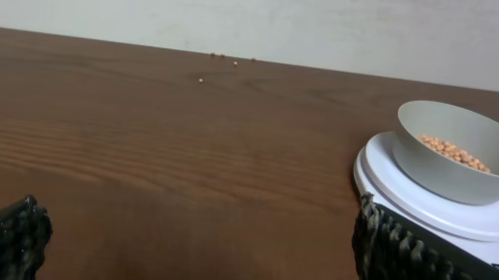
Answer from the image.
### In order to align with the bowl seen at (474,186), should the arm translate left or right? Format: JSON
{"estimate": "right"}

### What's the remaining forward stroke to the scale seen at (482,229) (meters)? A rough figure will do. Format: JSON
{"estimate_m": 0.13}

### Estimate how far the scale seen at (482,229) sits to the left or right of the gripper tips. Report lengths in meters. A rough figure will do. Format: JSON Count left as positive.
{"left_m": -0.24}

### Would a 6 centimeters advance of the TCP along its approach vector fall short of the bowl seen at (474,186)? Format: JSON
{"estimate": true}

